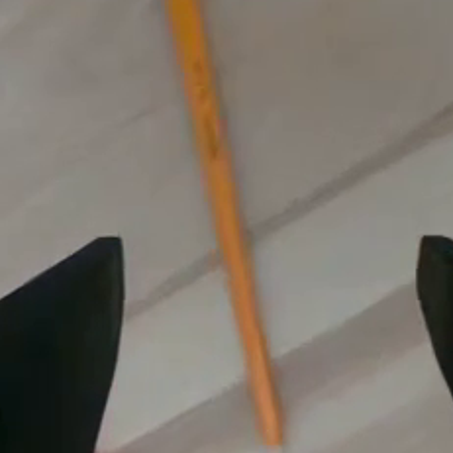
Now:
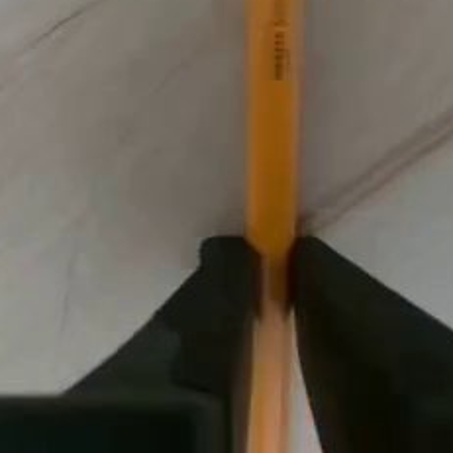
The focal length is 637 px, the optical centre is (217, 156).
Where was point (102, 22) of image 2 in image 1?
[162, 111]
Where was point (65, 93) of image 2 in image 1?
[140, 143]
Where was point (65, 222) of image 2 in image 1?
[131, 206]
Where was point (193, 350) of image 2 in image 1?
on the gripper
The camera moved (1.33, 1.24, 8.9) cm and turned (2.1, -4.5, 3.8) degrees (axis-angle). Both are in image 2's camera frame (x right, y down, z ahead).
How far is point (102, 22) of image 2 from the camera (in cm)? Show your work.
Same point in image 1: (162, 111)
Lens distortion: small
Corrected for the turn = (162, 111) rotated by (-2.1, 4.5, -3.8) degrees = (210, 137)
Disparity in y = 137 - 22 = 115 px
Pixels from centre = 137 - 156 = -19 px
Depth = (focal length * move down - pixels from centre * move ahead) / disparity = (637 * 1.24 - (-19) * 8.9) / 115 = (789.88 - (-169.1)) / 115 = 958.98 / 115 = 8.3 cm
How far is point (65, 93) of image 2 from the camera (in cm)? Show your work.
Same point in image 1: (140, 143)
Lens distortion: small
Corrected for the turn = (140, 143) rotated by (-2.1, 4.5, -3.8) degrees = (190, 170)
Disparity in x = 190 - 65 = 125 px
Pixels from centre = 190 - 217 = -27 px
Depth = (focal length * move right - pixels from centre * move ahead) / disparity = (637 * 1.33 - (-27) * 8.9) / 125 = (847.21 - (-240.3)) / 125 = 1087.51 / 125 = 8.7 cm
